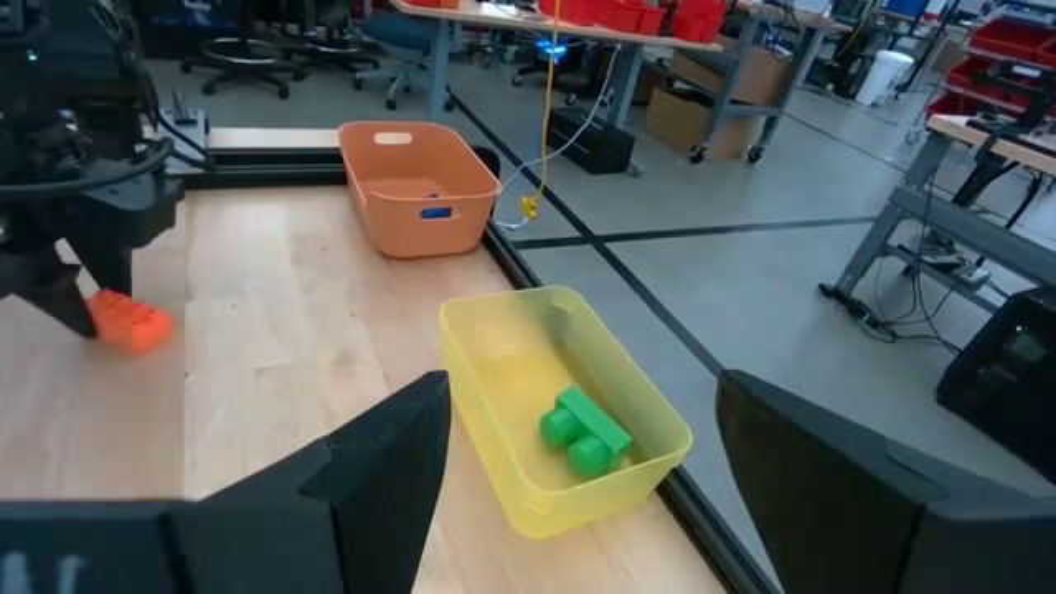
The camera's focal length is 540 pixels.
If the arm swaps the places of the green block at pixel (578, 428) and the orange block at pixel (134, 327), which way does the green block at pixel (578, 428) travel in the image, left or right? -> left
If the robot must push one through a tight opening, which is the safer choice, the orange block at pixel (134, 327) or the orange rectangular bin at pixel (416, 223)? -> the orange block
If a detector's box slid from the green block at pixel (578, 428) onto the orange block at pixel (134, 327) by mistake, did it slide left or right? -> left
